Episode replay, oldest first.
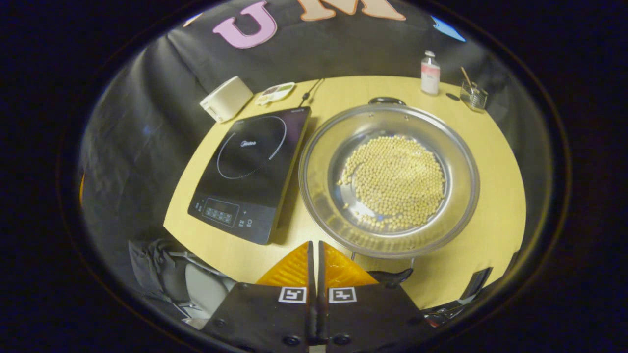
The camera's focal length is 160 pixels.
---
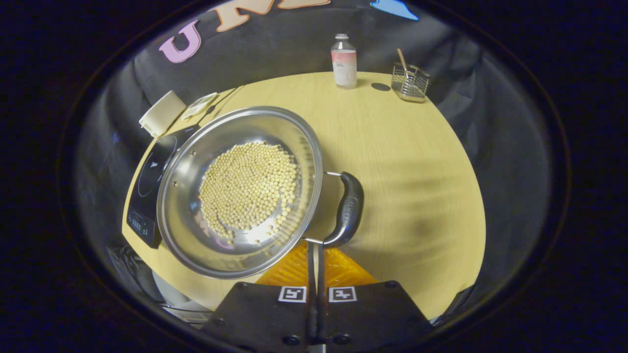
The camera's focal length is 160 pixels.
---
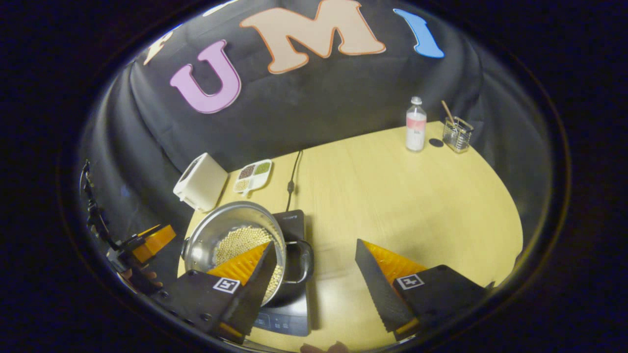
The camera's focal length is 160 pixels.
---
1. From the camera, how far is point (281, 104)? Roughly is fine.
Approximately 44 cm.
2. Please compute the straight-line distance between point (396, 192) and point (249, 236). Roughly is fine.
Approximately 36 cm.
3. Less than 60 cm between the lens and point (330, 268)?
Yes.
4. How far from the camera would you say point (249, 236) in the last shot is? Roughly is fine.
Approximately 29 cm.
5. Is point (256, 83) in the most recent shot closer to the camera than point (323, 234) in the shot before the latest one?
No.
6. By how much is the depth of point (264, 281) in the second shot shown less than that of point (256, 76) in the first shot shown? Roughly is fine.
45 cm.
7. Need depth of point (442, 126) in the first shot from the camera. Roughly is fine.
Approximately 19 cm.
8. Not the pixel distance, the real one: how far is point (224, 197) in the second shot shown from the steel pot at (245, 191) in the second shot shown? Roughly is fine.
Approximately 4 cm.
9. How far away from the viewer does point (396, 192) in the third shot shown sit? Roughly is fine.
Approximately 36 cm.
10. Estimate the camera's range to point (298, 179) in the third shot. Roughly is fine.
Approximately 50 cm.
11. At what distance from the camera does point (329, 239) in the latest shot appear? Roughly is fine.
Approximately 32 cm.
